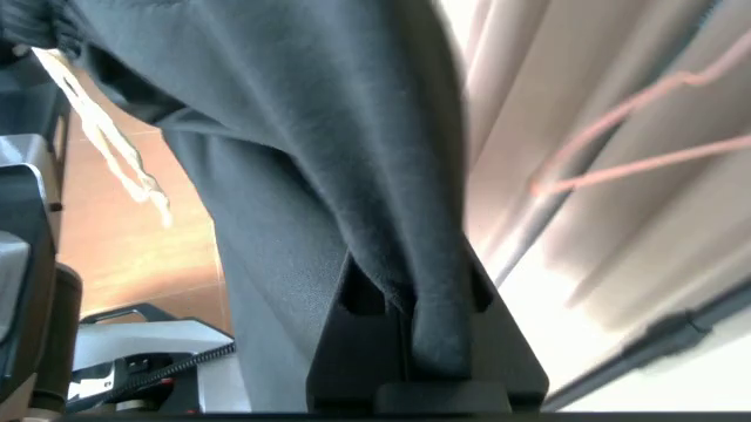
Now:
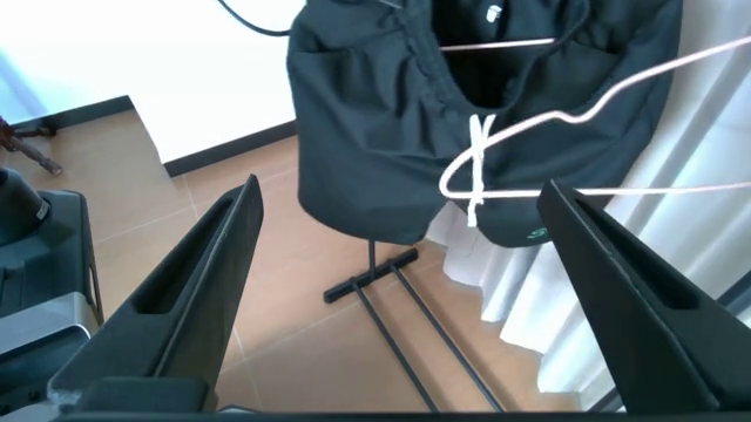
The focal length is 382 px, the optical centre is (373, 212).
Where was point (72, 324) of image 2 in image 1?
[21, 163]
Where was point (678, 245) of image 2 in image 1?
[690, 250]
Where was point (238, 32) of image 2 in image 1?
out of view
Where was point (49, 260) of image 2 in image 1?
[18, 100]
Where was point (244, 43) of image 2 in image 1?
out of view
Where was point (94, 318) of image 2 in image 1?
[52, 167]
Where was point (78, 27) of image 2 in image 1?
out of view
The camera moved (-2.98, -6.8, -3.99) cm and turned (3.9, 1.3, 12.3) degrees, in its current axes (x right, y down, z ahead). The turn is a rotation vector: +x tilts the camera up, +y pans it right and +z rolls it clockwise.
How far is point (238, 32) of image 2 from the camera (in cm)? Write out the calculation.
In image 1: out of view, so can't triangulate
Depth by eye ≈ 168.3 cm
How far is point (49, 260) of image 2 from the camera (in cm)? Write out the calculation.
In image 1: (18, 100)
Lens distortion: small
Corrected for the turn = (18, 100) rotated by (-3.9, -1.3, -12.3) degrees = (-8, 205)
Parallax in x = -8 − 49 = -57 px
Pixels from centre = -8 − 373 = -381 px
Depth = (focal length × move right − pixels from centre × move ahead) ÷ parallax = (382 × (-2.98) − (-381) × (-3.99)) ÷ (-57) = (-1138.36 − 1520.19) ÷ (-57) = -2658.55 ÷ (-57) = 46.6 cm
